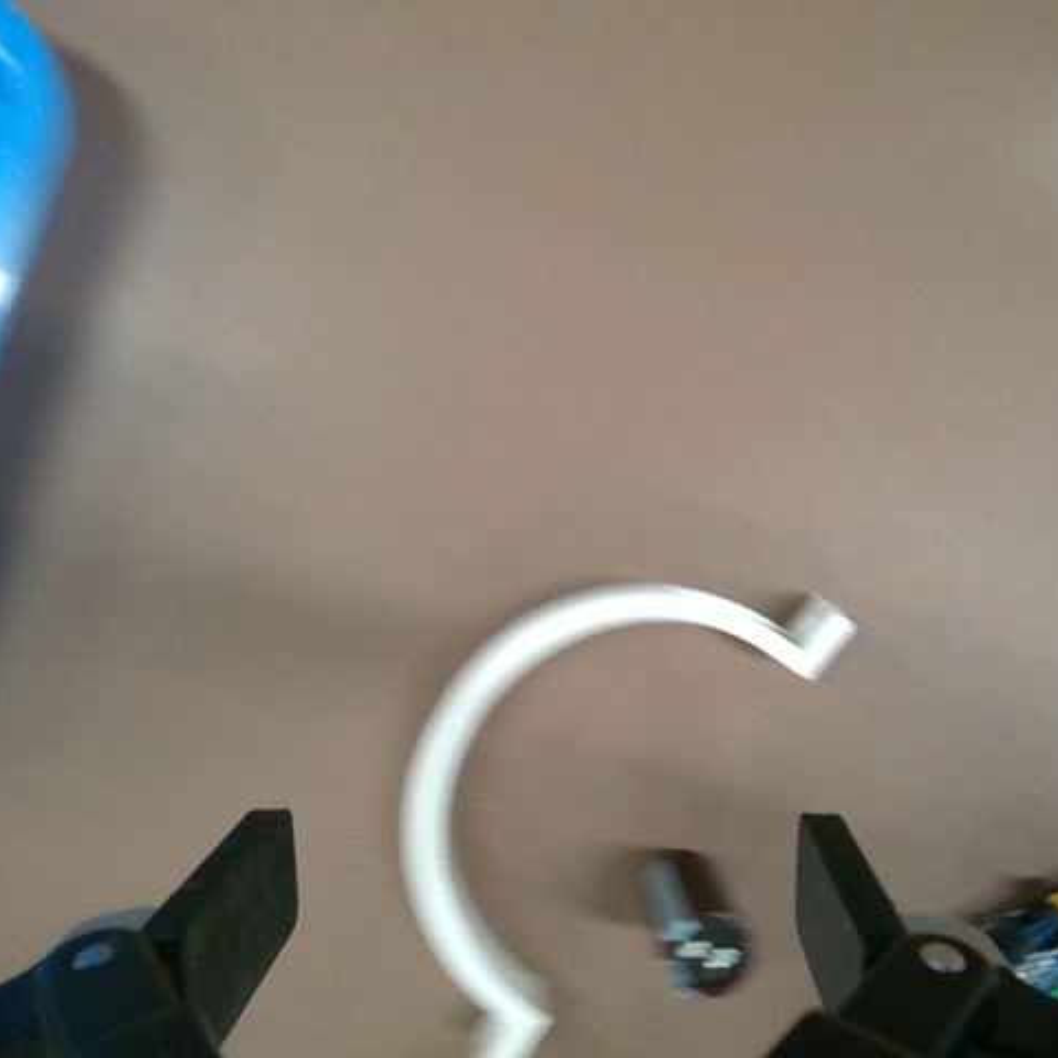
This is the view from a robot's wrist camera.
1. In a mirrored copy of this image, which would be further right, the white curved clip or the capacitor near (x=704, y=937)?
the white curved clip
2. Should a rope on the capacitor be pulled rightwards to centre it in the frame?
no
